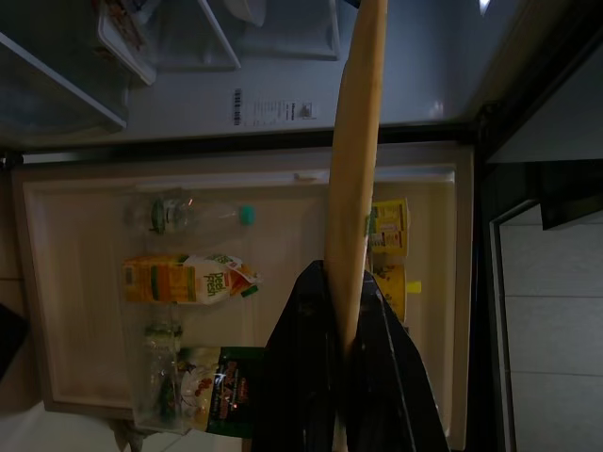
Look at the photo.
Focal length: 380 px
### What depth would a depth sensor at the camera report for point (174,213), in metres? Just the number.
0.59

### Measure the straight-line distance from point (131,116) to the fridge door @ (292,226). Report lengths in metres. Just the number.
0.36

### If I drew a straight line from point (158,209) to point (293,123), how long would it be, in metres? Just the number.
0.26

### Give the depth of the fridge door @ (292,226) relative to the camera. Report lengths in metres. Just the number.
0.60

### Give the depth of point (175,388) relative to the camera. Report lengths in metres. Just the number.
0.63

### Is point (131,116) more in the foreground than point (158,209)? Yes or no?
no

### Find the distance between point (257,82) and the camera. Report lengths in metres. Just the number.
0.65

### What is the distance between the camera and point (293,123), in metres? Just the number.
0.63

